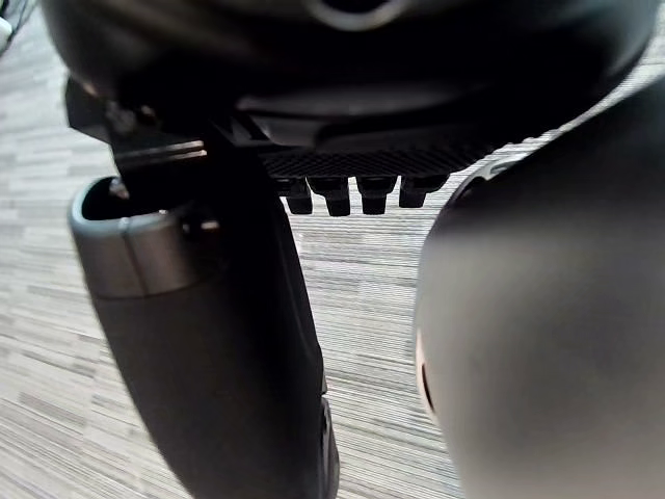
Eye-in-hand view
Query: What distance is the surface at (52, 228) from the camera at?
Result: 0.898 metres
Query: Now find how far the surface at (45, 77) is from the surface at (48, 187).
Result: 0.474 metres
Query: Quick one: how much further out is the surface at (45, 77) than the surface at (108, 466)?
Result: 0.387 metres
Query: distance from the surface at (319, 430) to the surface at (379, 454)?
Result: 0.564 metres
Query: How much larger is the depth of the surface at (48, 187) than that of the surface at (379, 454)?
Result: 0.403 metres
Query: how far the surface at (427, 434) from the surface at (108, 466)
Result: 0.708 metres
